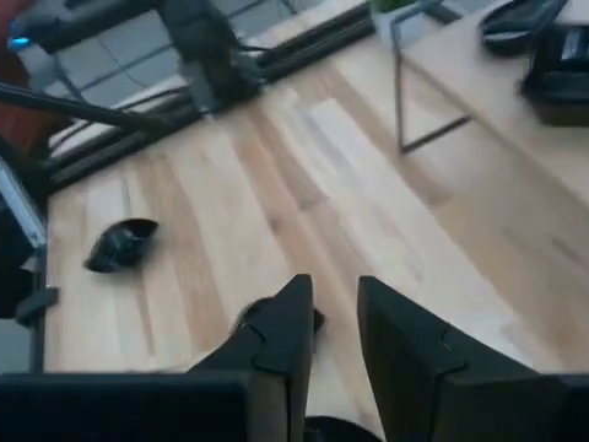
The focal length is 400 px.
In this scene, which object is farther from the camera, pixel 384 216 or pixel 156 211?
pixel 156 211

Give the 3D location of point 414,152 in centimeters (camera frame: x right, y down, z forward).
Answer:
(15.7, -8.9, 52.7)

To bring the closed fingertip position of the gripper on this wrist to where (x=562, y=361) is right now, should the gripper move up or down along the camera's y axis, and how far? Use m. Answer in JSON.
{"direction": "down", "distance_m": 0.102}

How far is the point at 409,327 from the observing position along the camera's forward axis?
0.075 metres

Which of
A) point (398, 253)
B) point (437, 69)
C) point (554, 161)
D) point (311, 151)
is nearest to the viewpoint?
point (554, 161)

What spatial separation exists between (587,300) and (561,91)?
7.87 inches

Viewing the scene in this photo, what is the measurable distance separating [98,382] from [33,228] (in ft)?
2.246

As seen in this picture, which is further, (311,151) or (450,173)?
(311,151)

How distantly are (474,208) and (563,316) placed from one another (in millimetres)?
143

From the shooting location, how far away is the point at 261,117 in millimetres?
660

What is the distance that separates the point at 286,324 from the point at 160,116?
69.0 cm

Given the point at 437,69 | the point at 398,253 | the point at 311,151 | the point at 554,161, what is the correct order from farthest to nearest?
the point at 311,151
the point at 398,253
the point at 437,69
the point at 554,161

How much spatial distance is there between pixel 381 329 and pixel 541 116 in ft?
0.938

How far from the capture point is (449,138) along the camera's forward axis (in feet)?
1.728

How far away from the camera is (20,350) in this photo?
503mm

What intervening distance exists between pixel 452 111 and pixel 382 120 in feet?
0.314

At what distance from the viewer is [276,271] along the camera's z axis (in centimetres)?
47.4

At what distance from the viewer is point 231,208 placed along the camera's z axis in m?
0.555

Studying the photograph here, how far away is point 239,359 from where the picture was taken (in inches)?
2.48

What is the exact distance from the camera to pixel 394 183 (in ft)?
1.659

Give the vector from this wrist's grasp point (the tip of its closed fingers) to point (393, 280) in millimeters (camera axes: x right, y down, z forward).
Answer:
(94, 44, 319)

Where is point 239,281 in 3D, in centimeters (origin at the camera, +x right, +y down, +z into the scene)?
(-6.5, 7.3, 48.0)

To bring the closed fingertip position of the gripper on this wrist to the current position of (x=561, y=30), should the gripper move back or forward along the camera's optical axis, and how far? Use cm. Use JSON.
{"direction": "forward", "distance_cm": 20.2}

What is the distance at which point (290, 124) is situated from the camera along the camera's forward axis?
24.79 inches

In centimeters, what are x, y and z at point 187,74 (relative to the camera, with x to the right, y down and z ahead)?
(-17.4, -23.8, 65.4)

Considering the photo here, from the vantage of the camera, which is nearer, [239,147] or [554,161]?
[554,161]

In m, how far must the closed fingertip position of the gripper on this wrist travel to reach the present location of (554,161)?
0.256
